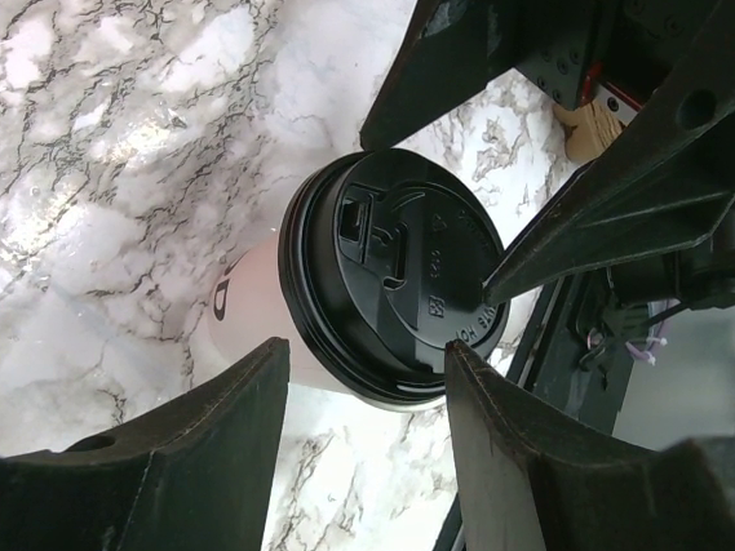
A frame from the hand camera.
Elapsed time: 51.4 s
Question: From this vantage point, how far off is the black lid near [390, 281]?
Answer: Roughly 0.157m

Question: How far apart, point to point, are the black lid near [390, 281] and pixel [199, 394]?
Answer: Roughly 0.073m

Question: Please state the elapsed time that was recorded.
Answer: 51.4 seconds

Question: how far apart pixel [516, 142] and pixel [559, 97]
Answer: Roughly 0.240m

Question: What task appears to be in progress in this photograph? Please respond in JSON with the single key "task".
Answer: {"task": "handling a lidded disposable cup with robotic grippers"}

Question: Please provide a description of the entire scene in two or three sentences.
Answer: A pale disposable cup with a black plastic lid is situated on a white surface with grey marble veining. Black gripper fingers extend into view from the lower edge, and further black mechanical jaws reach toward the lid from the upper right. Beyond the edge of the surface at the right, a plain grey area is visible.

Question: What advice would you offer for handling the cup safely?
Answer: Grip the cup gently and keep it upright, so that it is neither crushed nor spilled.

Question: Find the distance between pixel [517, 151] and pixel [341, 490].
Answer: Roughly 0.316m

